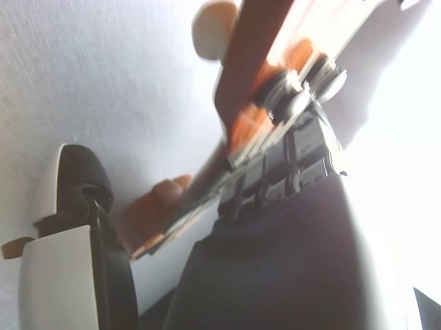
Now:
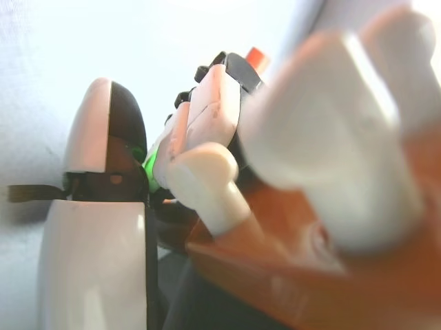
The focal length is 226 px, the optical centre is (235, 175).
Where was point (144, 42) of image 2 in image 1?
[170, 68]
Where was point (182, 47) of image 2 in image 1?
[205, 67]
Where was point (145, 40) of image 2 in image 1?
[171, 66]
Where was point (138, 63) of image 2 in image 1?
[165, 90]
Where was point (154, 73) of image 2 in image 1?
[180, 97]
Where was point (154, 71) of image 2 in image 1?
[180, 95]
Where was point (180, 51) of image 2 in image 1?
[204, 70]
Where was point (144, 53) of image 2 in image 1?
[170, 79]
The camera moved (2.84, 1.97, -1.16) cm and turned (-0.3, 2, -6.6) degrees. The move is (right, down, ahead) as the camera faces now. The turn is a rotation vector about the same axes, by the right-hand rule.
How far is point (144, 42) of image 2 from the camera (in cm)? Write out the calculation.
In image 1: (170, 68)
Lens distortion: small
Without the rotation = (170, 68) rotated by (0.3, -2, 6.6) degrees = (174, 58)
Disparity in x = 174 - 144 = 30 px
Pixels from centre = 174 - 235 = -61 px
Depth = (focal length × move right - pixels from centre × move ahead) / disparity = (226 × 2.84 - (-61) × (-1.16)) / 30 = (641.84 - 70.76) / 30 = 571.08 / 30 = 19.0 cm
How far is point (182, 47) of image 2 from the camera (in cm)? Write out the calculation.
In image 1: (205, 67)
Lens distortion: small
Without the rotation = (205, 67) rotated by (0.3, -2, 6.6) degrees = (210, 62)
Disparity in x = 210 - 182 = 28 px
Pixels from centre = 210 - 235 = -25 px
Depth = (focal length × move right - pixels from centre × move ahead) / disparity = (226 × 2.84 - (-25) × (-1.16)) / 28 = (641.84 - 29) / 28 = 612.84 / 28 = 21.9 cm
